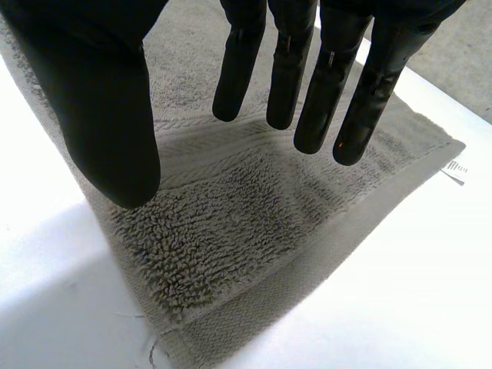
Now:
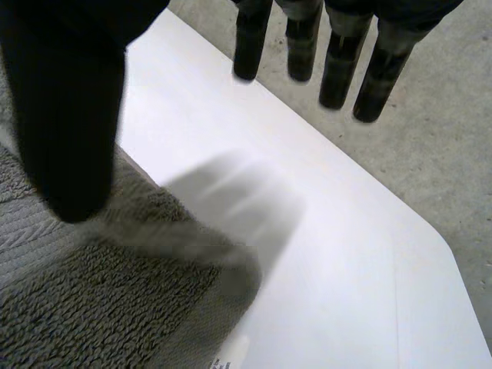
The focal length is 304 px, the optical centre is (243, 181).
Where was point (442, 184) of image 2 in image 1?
out of view
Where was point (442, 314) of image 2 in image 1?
out of view
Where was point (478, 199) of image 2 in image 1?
out of view
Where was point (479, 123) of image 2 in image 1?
out of view
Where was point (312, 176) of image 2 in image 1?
[473, 139]
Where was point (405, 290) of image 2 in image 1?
out of view
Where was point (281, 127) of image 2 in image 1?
[436, 101]
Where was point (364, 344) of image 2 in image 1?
out of view
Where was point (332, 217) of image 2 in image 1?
out of view
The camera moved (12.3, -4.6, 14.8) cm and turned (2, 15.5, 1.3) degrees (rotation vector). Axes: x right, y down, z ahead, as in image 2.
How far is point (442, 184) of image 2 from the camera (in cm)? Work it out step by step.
Match in image 1: out of view, so can't triangulate
Depth by eye ≈ 50.1 cm
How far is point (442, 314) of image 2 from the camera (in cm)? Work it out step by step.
Match in image 1: out of view, so can't triangulate
Depth by eye ≈ 30.3 cm
